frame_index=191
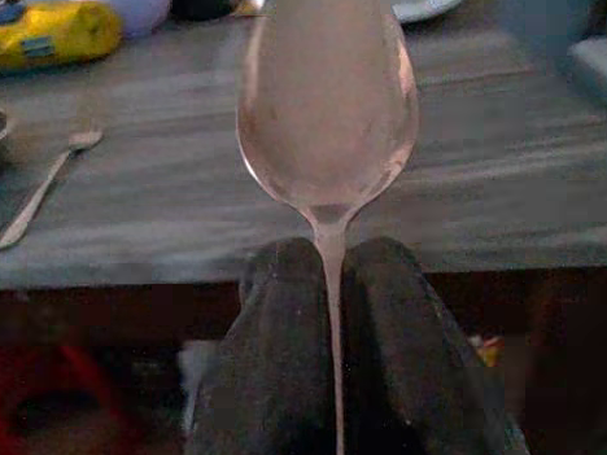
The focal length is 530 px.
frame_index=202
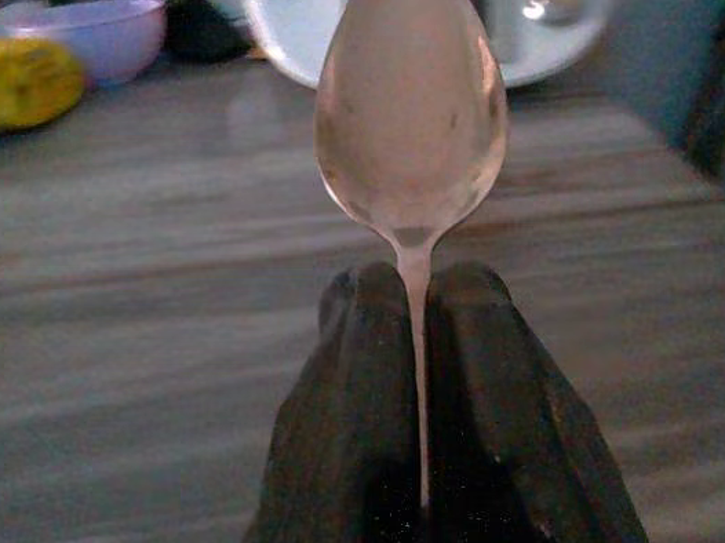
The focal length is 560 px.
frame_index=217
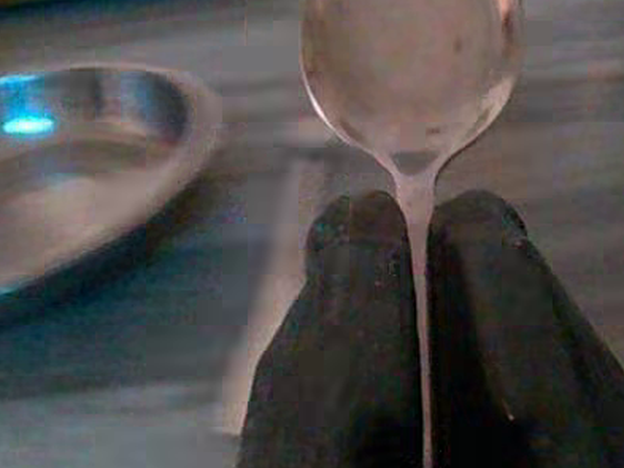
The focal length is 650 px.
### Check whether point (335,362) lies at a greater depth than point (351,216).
No

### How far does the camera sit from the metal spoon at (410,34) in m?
0.12

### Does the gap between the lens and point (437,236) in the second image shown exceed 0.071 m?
Yes

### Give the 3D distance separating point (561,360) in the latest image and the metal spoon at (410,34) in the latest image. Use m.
0.08

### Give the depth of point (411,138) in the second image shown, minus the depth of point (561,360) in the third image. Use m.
0.06

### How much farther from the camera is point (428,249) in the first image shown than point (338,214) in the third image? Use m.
0.17

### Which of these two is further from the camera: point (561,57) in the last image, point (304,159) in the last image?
point (561,57) in the last image

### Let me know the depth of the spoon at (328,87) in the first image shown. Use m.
0.12

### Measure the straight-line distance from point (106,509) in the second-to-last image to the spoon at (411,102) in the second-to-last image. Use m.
0.14

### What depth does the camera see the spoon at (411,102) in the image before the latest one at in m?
0.12

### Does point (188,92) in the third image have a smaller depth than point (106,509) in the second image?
No

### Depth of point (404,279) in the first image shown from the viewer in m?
0.08

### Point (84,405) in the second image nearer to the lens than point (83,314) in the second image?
Yes

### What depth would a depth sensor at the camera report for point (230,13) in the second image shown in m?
0.58

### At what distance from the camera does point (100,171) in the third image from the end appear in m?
0.37

